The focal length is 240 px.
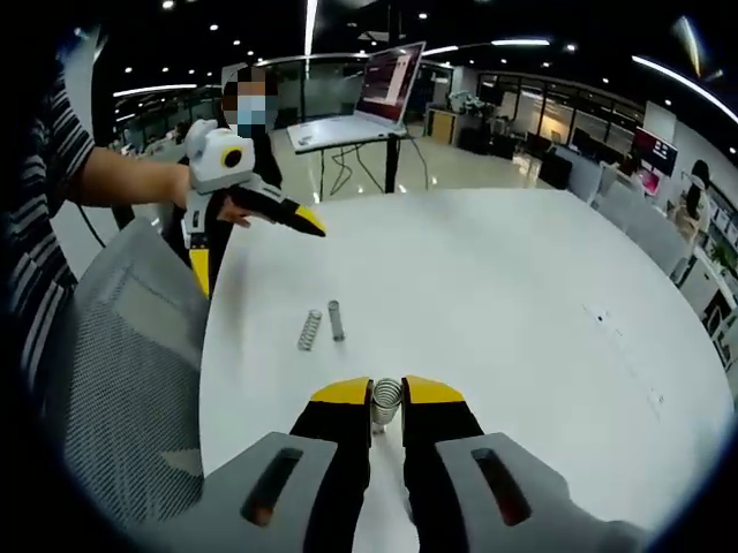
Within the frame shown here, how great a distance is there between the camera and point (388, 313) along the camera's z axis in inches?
11.94

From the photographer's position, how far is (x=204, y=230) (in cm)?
19.8

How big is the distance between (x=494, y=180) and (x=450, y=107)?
2227 millimetres

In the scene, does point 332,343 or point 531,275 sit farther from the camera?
point 531,275

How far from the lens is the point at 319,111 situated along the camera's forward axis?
13.404 feet

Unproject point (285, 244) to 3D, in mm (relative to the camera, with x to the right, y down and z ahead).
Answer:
(-166, -51, 414)

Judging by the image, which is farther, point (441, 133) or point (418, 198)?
point (441, 133)

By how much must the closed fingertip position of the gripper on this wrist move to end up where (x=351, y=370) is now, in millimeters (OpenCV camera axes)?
(-33, 41, 118)

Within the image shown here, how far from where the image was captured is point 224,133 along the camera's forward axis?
0.646 ft

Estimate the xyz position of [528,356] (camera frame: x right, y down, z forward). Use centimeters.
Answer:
(18.6, 10.3, 24.9)

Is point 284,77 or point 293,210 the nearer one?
point 293,210

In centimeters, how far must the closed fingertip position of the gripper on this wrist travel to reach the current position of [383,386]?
1.4

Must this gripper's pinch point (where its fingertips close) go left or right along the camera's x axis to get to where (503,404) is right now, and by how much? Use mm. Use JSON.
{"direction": "right", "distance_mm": 128}

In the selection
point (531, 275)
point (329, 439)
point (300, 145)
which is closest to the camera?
point (329, 439)

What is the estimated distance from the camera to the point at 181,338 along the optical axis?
0.765 feet

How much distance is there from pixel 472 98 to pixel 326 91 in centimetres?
291.0

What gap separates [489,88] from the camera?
3.492 metres

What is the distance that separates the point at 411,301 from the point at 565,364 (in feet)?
0.767

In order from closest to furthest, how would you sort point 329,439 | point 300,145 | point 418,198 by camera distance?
1. point 329,439
2. point 300,145
3. point 418,198

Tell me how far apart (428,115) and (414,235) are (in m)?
4.888

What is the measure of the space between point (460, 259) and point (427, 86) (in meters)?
5.355

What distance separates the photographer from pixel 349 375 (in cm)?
23.9

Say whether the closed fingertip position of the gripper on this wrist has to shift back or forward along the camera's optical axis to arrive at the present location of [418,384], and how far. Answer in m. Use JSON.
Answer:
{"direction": "back", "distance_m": 0.030}

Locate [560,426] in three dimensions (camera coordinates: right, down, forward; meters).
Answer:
(0.203, 0.171, 0.173)

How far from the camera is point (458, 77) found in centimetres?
378.5

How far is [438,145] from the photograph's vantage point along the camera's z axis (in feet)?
13.374

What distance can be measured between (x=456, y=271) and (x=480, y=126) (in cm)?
478.2
